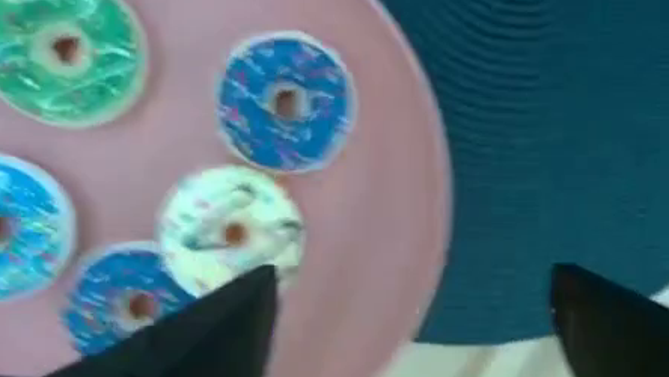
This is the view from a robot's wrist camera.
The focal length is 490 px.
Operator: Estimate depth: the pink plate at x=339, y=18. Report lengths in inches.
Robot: 7
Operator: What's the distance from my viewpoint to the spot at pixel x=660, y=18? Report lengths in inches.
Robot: 8
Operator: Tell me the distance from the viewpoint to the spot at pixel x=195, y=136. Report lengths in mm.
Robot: 179
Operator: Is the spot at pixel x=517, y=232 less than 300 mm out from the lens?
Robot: Yes
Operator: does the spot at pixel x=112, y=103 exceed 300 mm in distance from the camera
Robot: No
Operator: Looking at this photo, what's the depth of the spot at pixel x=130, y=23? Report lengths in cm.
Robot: 16
